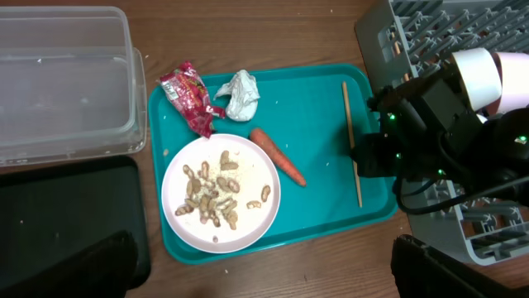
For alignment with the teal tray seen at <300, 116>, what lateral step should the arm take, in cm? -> Looks like 6 centimeters right.
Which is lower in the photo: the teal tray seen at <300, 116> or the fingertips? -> In the photo, the fingertips appear lower than the teal tray seen at <300, 116>.
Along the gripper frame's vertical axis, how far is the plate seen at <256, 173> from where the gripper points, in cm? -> Shift 16 centimeters down.
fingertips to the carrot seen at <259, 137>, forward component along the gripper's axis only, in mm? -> 341 millimeters along the approach axis.
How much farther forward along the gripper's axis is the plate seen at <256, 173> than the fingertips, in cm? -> 32 centimeters or so.
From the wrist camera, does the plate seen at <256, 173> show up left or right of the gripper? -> Left, judging by the image.
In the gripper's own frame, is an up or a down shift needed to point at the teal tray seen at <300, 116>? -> Shift down.
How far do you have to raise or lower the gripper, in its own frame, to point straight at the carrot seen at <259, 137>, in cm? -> Shift 11 centimeters down.
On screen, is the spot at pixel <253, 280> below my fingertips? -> Yep.
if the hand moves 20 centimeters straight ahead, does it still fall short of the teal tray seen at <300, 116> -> Yep.
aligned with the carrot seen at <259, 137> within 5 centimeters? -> Nope.
